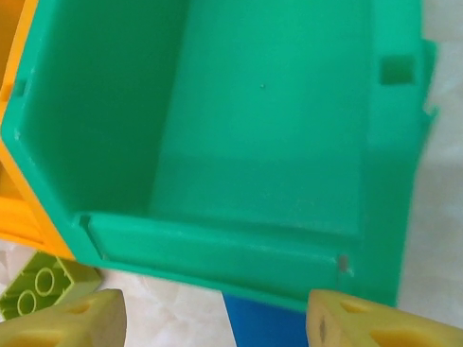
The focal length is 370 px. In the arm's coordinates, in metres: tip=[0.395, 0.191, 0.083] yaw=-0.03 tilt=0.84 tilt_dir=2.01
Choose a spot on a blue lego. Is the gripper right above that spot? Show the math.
Blue lego: at (269, 333)
Spot straight below the gripper: (258, 300)
Gap right in the image ≈ -0.001 m
Gap up in the image ≈ -0.012 m
Image right, in the arm's axes = (cos(yaw), sin(yaw)) = (cos(-0.03), sin(-0.03)) = (1.000, -0.030)
Image up, in the arm's axes = (-sin(yaw), cos(yaw)) = (0.030, 1.000)
Move = gap right * image right + gap up * image up = -0.001 * (1.000, -0.030) + (-0.012) * (0.030, 1.000) = (-0.001, -0.012) m
New position = tip + move = (0.395, 0.191) + (-0.001, -0.012) = (0.394, 0.179) m
Distance to move = sqrt((-0.001)^2 + (-0.012)^2) = 0.012 m
Lined up (within 0.02 m)? 0.012 < 0.02, so yes
